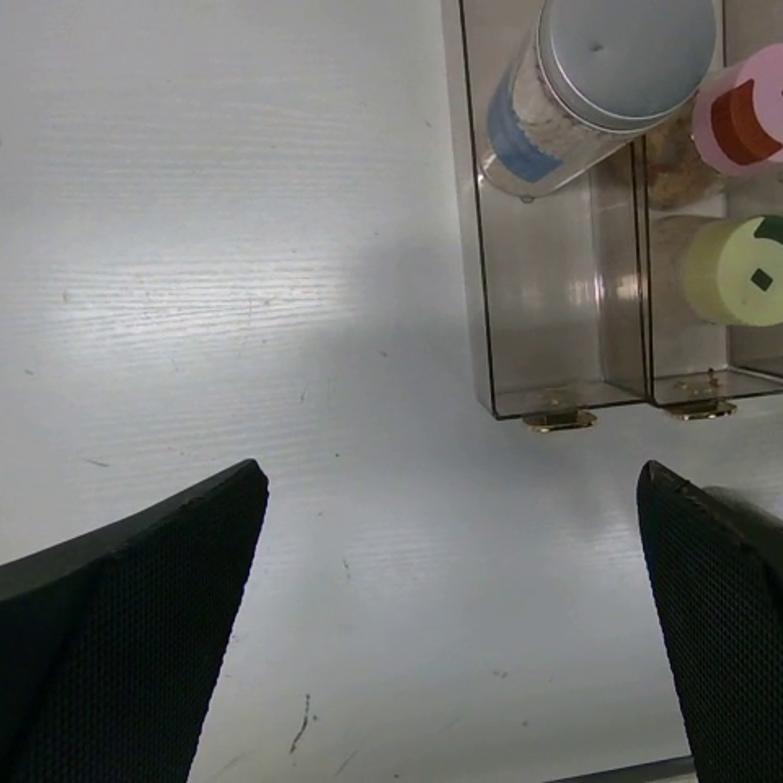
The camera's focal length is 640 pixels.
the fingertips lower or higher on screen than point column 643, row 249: lower
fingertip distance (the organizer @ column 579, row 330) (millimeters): 242
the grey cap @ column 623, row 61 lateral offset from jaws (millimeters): right by 53
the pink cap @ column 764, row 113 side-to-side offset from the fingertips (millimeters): right by 123
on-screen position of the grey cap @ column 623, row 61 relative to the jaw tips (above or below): above
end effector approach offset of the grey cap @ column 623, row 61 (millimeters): 132
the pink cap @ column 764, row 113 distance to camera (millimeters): 258
